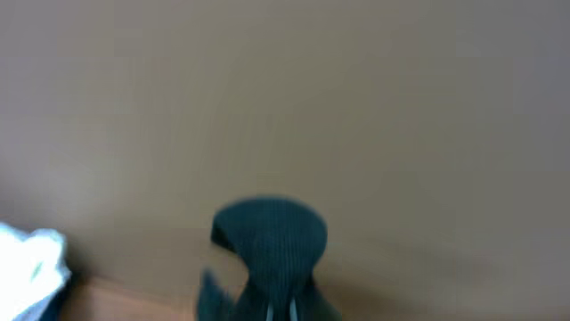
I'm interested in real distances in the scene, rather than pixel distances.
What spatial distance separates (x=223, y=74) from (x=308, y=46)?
7.9 centimetres

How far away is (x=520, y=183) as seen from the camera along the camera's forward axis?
34.9 centimetres

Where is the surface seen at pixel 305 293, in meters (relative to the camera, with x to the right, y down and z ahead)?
(0.005, 0.030, 0.064)

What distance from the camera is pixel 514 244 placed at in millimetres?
427

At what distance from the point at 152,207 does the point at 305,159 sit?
0.20 m

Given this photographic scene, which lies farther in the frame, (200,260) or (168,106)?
(200,260)

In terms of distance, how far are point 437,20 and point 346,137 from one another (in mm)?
130

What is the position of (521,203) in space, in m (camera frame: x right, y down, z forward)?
(0.306, 0.054, 0.371)

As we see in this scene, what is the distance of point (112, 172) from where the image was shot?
1.087ft

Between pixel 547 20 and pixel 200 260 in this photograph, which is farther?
pixel 200 260

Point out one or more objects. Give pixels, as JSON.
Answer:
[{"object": "T-shirt", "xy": [272, 241]}]

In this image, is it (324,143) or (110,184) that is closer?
(324,143)

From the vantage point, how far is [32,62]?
0.843 feet

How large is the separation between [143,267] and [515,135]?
20.38 inches

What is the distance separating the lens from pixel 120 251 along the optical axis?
1.363 feet

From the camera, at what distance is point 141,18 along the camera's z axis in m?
0.23

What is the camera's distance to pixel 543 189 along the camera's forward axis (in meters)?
0.36

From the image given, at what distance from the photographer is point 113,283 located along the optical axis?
1.519ft
